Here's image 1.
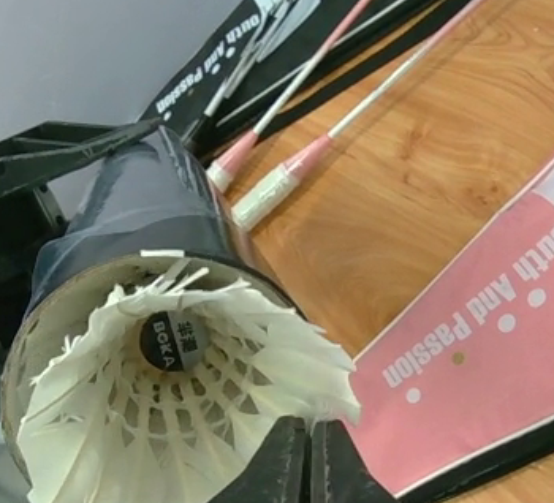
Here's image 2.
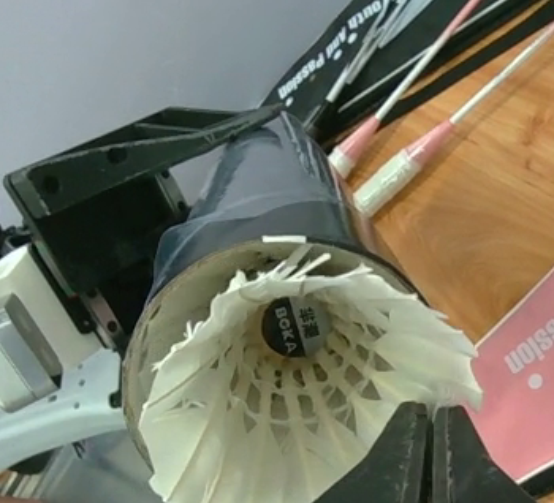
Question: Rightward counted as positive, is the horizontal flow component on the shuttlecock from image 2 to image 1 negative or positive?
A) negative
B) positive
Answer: A

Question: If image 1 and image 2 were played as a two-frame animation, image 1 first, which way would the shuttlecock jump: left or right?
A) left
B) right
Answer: B

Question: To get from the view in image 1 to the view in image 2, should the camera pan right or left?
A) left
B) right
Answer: A

